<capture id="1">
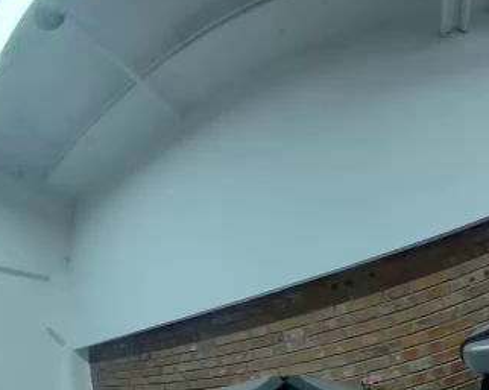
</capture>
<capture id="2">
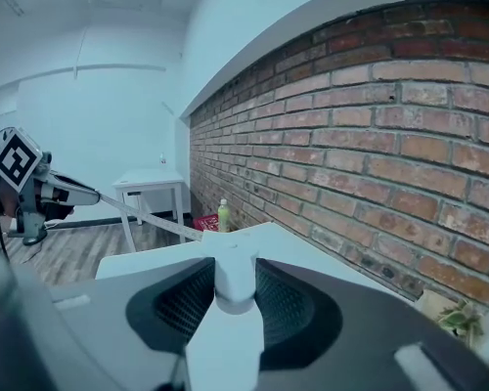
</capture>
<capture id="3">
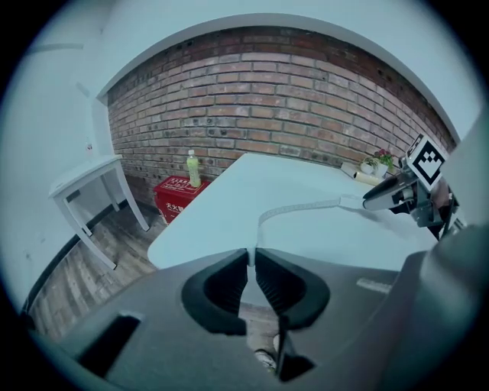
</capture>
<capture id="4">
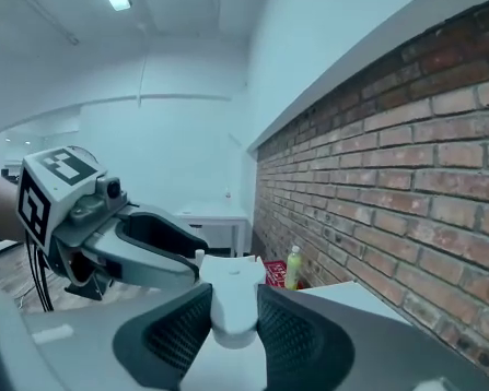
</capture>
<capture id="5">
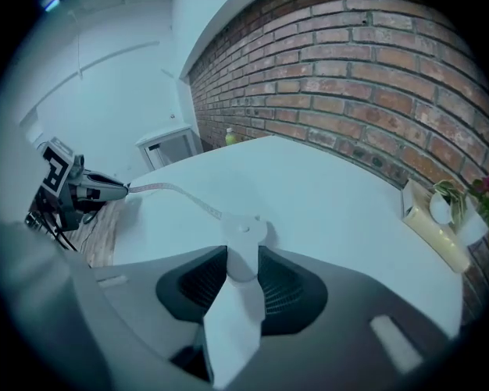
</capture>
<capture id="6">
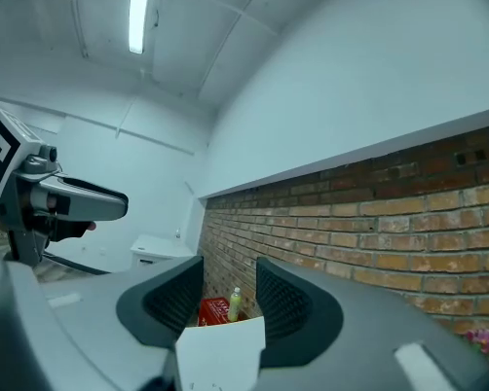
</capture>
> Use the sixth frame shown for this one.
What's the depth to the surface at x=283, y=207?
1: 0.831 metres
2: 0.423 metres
1
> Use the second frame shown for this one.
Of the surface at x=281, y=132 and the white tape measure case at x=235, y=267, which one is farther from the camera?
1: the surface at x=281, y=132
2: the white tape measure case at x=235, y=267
1
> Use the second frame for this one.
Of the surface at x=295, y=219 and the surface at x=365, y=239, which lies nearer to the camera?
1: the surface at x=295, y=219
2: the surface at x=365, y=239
2
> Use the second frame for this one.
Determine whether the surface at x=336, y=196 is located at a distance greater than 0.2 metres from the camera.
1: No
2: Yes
2
